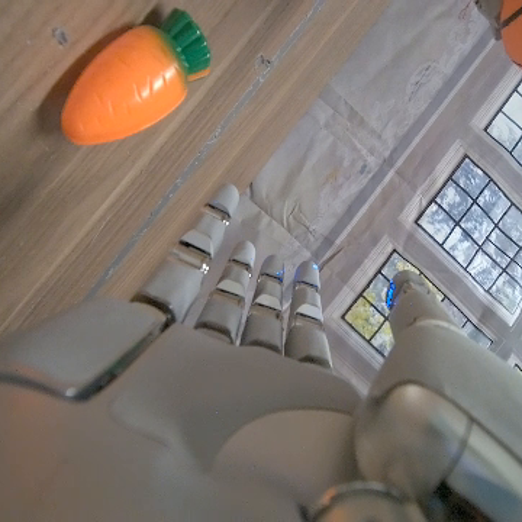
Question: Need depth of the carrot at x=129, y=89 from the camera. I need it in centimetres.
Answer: 16.6 centimetres.

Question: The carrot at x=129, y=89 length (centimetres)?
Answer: 9.1 centimetres.

